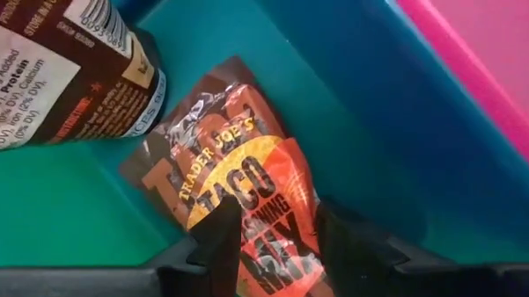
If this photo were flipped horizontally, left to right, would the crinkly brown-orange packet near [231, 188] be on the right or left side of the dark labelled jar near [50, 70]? left
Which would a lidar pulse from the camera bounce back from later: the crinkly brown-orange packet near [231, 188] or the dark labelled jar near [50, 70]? the crinkly brown-orange packet
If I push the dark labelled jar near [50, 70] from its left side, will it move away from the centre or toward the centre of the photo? toward the centre
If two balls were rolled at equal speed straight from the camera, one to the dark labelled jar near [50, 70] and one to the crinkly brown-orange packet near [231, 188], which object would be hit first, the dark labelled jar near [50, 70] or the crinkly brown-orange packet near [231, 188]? the dark labelled jar
